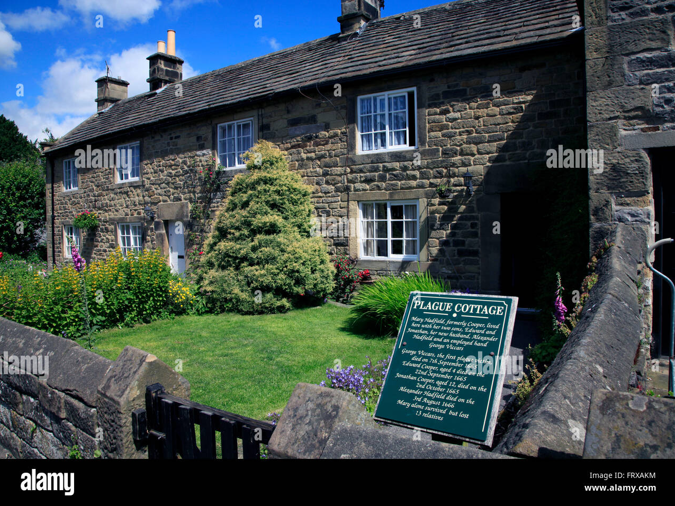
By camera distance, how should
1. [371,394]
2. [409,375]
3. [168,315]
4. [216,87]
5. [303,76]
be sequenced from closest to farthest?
[409,375], [371,394], [168,315], [303,76], [216,87]

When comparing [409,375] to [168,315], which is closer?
[409,375]

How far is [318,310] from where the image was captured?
9.77m

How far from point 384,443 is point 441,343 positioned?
1.25 meters

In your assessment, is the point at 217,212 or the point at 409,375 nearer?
the point at 409,375

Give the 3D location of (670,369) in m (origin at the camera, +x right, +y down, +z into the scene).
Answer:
(3.10, 1.08, 4.10)

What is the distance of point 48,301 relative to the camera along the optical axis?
7.43 m

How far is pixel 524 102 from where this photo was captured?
8.67 m

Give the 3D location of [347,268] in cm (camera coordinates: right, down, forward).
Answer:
(23, 36, 1055)

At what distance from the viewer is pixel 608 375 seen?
8.69ft

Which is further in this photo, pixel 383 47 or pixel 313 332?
pixel 383 47

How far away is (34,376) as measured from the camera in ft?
13.6

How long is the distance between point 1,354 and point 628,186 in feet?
24.0

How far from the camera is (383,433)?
2125 millimetres

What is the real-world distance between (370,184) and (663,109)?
6.01 metres

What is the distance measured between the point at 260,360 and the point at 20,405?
2841 mm

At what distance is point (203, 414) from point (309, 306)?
7217mm

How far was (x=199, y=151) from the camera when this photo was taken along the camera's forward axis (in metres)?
13.6

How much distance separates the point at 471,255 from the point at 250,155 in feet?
19.0

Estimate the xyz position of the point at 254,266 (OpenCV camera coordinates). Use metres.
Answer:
(-1.85, 0.30, 9.83)

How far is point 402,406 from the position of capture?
3.04 metres

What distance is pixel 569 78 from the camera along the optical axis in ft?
27.0
